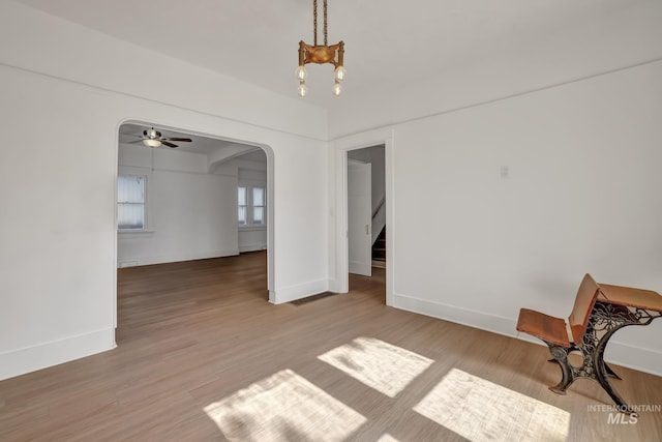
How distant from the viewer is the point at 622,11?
2527mm

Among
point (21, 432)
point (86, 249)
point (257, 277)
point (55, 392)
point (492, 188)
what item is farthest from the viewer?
point (257, 277)

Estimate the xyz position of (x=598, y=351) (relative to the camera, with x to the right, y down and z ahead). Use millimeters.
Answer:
(1897, 925, 2086)

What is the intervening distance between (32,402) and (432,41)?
179 inches

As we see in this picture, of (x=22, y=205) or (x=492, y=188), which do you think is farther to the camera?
(x=492, y=188)

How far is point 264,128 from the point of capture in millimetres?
4207

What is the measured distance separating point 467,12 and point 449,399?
3.15 meters

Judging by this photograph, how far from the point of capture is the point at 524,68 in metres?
3.04

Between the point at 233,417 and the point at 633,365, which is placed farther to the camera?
the point at 633,365

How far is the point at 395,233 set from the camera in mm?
4141

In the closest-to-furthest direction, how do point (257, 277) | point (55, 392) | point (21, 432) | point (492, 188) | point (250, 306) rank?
point (21, 432) → point (55, 392) → point (492, 188) → point (250, 306) → point (257, 277)

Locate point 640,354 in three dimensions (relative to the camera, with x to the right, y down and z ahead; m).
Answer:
(2.61, 1.12, 2.47)

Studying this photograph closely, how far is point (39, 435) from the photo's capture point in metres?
1.77

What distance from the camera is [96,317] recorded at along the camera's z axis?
111 inches

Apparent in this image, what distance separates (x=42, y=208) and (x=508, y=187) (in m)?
4.47

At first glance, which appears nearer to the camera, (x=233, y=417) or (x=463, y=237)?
(x=233, y=417)

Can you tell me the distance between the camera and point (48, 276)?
2590 mm

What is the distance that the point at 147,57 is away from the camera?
3.12 metres

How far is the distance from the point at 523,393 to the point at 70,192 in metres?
4.13

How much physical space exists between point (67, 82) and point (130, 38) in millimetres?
731

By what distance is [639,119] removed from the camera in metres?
2.48

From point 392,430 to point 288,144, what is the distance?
380 cm

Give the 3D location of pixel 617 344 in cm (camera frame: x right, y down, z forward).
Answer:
(250, 108, 257)
